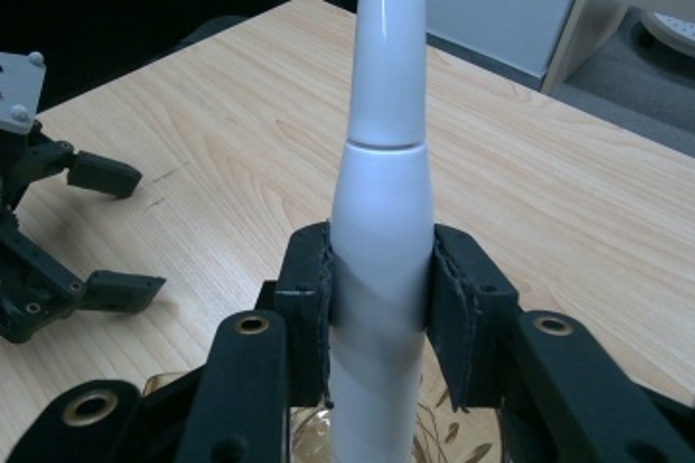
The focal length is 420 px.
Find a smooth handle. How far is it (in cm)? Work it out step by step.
Position in the image: (381, 240)
Opposite edges: (330, 230), (433, 232)
Apparent size = √((433 − 330)² + (232 − 230)²) = 103 px
Actual size ≈ 2.2 cm
Depth = focal length × actual size / apparent size = 420 × 2.2 / 103 = 9.0 cm
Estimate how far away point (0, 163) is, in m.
0.17
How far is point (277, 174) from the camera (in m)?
0.30
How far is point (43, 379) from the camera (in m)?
0.21
